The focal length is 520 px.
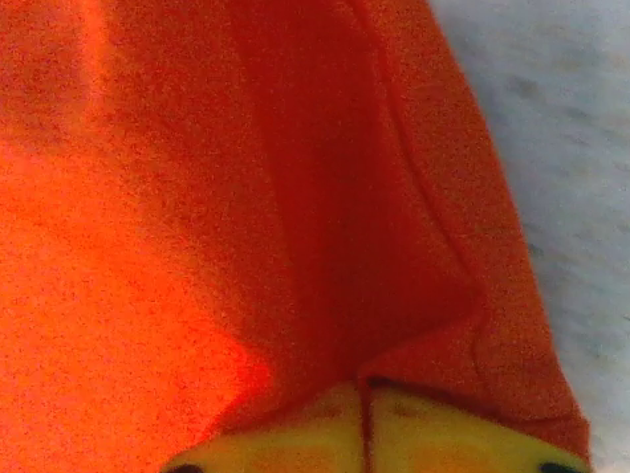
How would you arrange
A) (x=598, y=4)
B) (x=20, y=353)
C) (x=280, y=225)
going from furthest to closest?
(x=20, y=353)
(x=280, y=225)
(x=598, y=4)

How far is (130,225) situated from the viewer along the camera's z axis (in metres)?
0.091

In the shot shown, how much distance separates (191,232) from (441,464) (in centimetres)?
5.2

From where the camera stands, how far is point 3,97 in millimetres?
96

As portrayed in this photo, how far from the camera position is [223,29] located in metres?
0.083

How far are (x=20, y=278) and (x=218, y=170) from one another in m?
0.054

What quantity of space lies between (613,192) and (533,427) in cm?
4.0

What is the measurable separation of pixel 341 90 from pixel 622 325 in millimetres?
58

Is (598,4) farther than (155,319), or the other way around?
(155,319)

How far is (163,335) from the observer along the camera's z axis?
4.14 inches

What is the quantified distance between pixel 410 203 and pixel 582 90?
0.098 feet

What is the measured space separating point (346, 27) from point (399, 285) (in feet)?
0.137

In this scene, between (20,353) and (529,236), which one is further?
(20,353)

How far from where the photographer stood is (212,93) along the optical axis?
3.36 inches

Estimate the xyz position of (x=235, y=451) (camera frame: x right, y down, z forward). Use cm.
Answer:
(-1.0, 2.8, 6.9)

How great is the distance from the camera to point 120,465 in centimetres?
11.9

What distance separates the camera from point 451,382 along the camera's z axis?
0.084 meters

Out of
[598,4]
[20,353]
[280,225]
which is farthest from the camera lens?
[20,353]

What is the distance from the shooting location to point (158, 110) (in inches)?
3.40

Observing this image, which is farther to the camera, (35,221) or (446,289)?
(35,221)

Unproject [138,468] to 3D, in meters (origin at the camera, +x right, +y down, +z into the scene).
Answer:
(-0.038, 0.050, 0.118)

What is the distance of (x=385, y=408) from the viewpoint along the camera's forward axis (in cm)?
7.9

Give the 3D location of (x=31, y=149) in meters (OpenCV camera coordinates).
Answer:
(-0.049, -0.015, 0.094)
